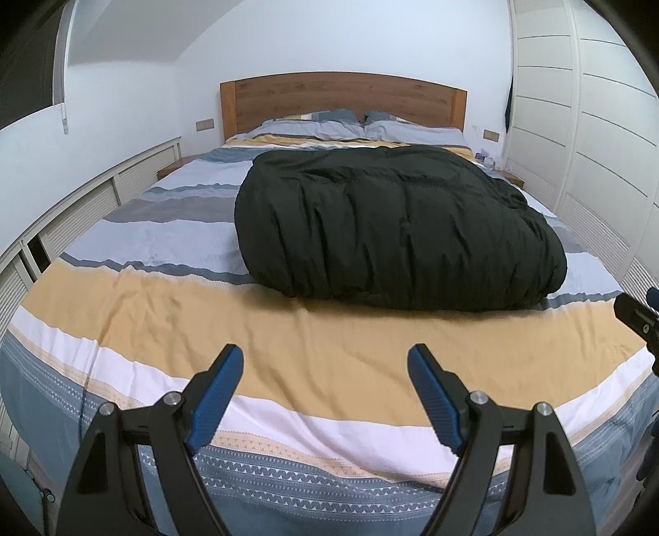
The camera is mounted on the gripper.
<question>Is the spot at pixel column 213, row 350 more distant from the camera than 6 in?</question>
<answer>yes</answer>
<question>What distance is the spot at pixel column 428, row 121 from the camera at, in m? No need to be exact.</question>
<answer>approx. 1.54 m</answer>
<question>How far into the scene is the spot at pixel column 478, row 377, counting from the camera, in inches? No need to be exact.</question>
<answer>approx. 10 in</answer>
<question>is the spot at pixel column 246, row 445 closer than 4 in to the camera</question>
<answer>no</answer>
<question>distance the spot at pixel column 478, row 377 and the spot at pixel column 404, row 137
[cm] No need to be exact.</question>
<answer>approx. 151 cm</answer>
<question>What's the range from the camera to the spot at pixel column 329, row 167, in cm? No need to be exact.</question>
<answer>approx. 34 cm</answer>
